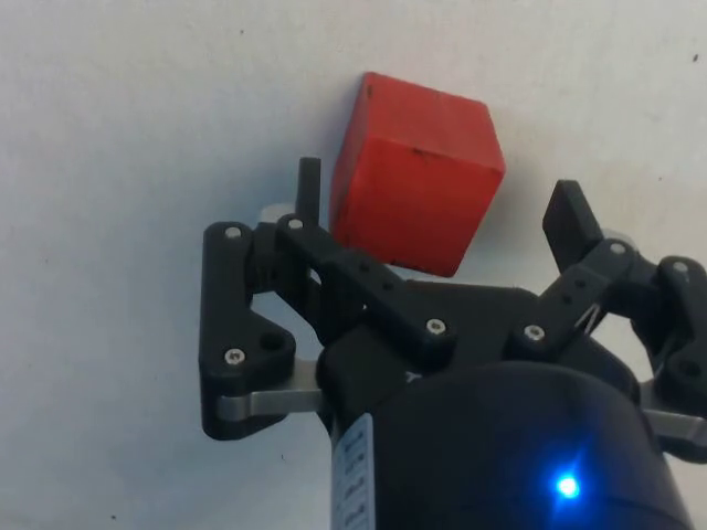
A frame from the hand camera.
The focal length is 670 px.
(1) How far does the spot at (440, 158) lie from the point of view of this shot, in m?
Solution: Around 0.217 metres.
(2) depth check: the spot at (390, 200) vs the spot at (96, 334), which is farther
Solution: I'd go with the spot at (96, 334).
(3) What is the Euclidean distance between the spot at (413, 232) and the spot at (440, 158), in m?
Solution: My estimate is 0.030 metres.
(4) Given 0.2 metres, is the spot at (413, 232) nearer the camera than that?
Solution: No
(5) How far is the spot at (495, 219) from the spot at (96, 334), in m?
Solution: Around 0.203 metres, point to point.
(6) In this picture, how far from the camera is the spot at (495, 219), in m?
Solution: I'd estimate 0.294 metres.
